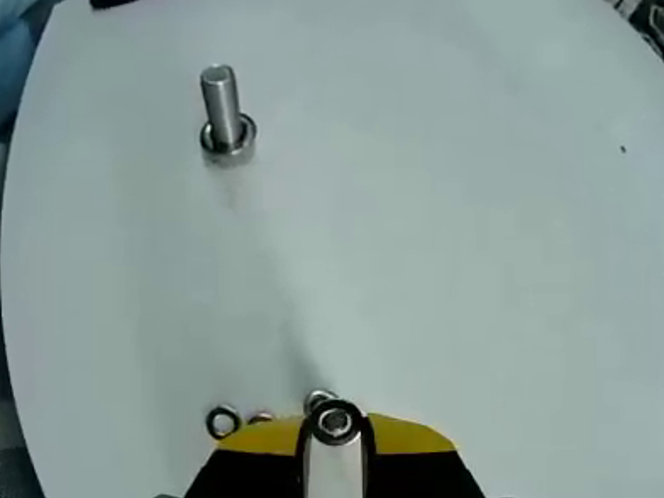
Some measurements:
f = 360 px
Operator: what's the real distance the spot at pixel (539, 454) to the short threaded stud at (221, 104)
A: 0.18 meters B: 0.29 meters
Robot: B
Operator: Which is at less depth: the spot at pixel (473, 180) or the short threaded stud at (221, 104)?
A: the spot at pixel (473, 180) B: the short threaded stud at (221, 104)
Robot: B
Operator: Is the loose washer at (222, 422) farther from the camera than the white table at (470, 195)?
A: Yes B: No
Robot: B
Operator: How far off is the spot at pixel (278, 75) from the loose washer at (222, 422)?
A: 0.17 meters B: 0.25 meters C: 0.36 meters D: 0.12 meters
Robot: B
